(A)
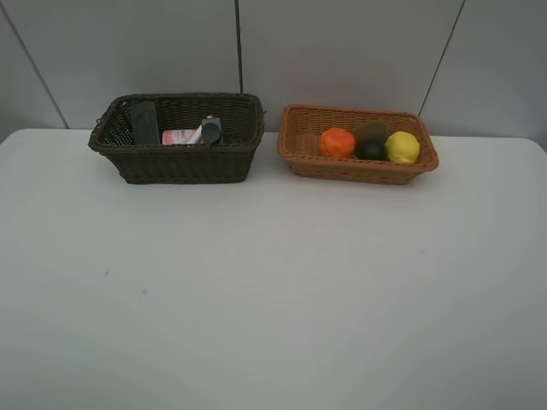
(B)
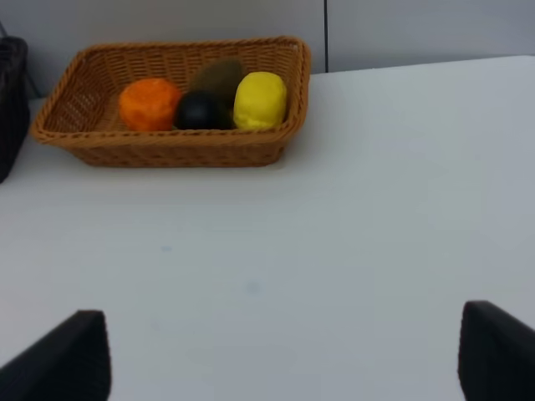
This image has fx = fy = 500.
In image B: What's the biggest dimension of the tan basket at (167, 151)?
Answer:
About 29.2 cm.
